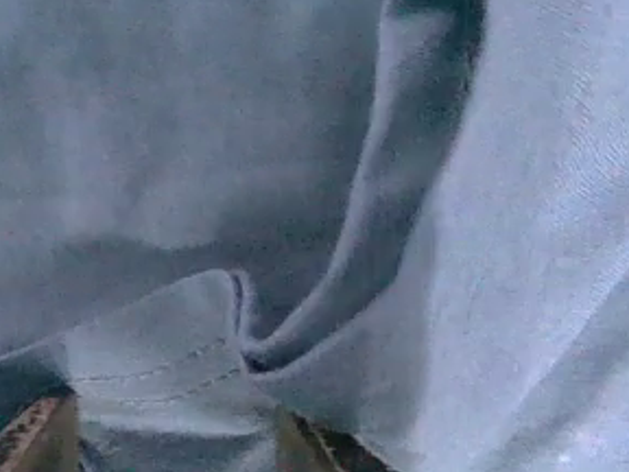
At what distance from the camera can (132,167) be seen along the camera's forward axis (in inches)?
5.25

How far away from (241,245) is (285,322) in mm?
16

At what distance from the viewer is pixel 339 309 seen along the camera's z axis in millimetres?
127

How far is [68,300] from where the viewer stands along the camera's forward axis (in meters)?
0.137

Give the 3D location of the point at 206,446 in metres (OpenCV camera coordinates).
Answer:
(-0.018, 0.035, 0.138)

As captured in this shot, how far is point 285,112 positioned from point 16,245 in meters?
0.048

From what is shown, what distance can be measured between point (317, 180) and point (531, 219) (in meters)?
0.032

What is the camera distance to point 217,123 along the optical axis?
133 millimetres

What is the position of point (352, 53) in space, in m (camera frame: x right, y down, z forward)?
(0.005, -0.027, 0.134)

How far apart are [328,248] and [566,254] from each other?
35 millimetres

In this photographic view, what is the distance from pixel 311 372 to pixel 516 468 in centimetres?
4.5

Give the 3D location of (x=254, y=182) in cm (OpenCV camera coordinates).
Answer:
(-1.0, -0.8, 13.6)

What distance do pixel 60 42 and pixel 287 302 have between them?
0.053 metres

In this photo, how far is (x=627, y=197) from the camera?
13.1 cm

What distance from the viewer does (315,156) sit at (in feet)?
0.449

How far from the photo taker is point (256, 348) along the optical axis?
0.125 m

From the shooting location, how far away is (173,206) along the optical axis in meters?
0.136

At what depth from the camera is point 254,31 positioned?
13.1 centimetres

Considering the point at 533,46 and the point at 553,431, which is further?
the point at 553,431
